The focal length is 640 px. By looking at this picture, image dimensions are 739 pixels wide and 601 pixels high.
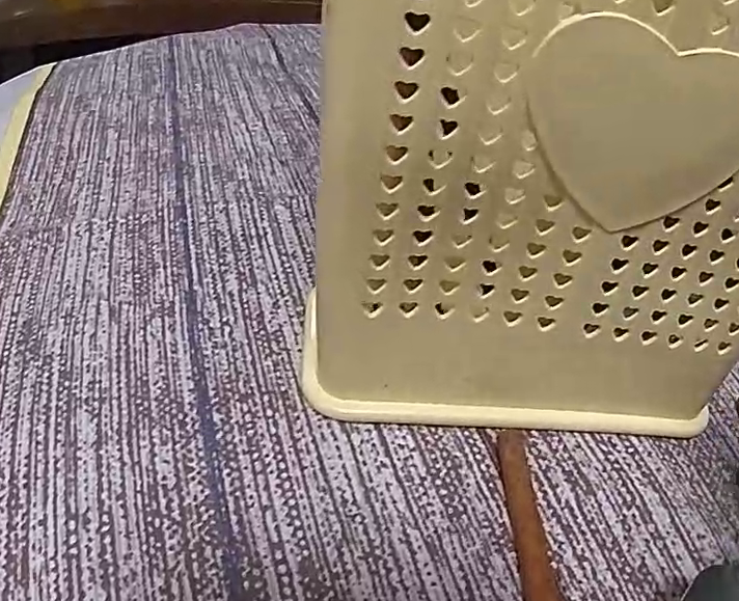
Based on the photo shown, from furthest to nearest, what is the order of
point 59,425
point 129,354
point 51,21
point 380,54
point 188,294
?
point 51,21, point 188,294, point 129,354, point 59,425, point 380,54

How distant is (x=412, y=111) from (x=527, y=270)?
2.03 inches

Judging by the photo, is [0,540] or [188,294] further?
[188,294]

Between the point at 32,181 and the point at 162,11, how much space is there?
456 millimetres

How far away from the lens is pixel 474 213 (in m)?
0.14

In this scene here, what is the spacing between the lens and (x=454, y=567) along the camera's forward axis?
0.14 m

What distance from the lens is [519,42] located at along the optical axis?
0.371 feet

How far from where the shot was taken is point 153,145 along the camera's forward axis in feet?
1.02

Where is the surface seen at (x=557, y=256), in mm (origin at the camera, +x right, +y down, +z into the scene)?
(44, -11, 146)

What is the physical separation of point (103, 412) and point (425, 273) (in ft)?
0.32

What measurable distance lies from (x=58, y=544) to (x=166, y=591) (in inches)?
1.26

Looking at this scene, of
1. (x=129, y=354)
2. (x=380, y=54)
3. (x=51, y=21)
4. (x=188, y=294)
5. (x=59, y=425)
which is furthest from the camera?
(x=51, y=21)

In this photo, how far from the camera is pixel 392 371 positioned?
0.559ft

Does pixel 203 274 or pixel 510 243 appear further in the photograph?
pixel 203 274

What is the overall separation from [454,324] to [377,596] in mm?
70

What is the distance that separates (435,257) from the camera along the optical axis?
148 mm

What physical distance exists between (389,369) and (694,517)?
99 mm

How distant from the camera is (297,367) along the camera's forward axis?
19.2 centimetres

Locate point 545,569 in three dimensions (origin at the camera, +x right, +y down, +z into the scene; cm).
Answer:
(4.3, 6.4, 14.1)

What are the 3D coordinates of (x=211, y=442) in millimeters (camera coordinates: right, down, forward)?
(-43, 37, 166)

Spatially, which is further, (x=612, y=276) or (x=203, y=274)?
(x=203, y=274)

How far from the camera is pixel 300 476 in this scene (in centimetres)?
16.0

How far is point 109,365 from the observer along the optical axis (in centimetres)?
18.5
